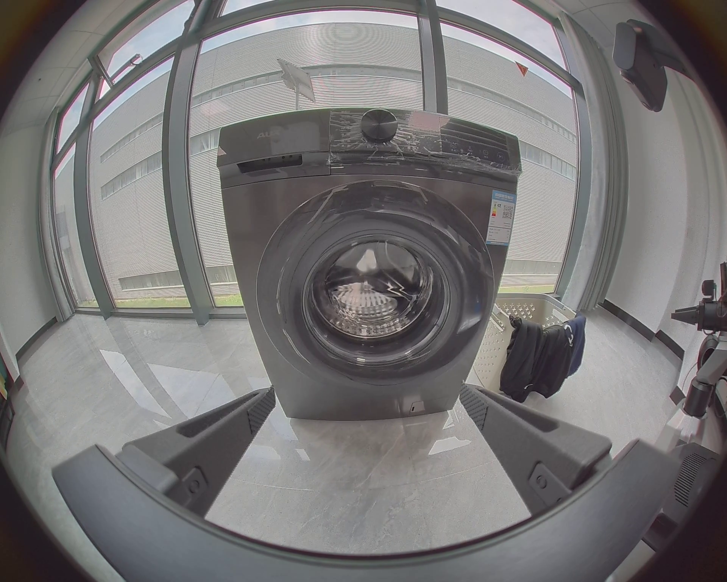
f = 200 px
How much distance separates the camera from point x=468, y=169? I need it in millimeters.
~292 millimeters
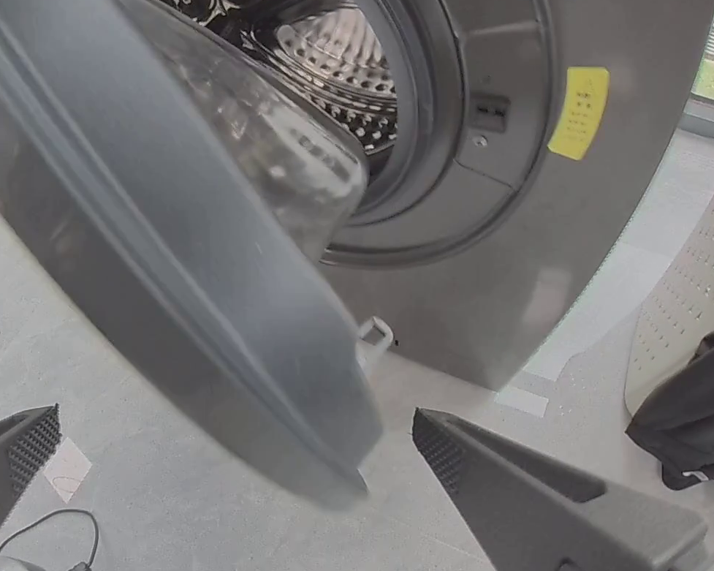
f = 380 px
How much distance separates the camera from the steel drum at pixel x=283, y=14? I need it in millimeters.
~481 millimeters
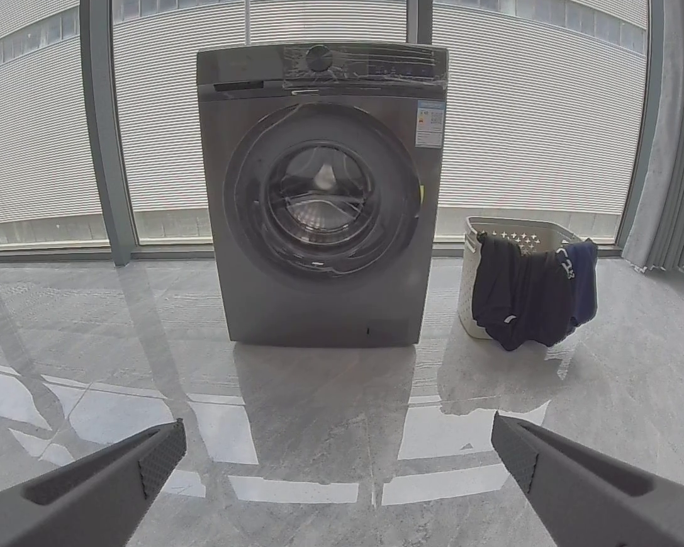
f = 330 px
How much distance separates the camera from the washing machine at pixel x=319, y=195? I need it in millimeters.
~823 millimeters
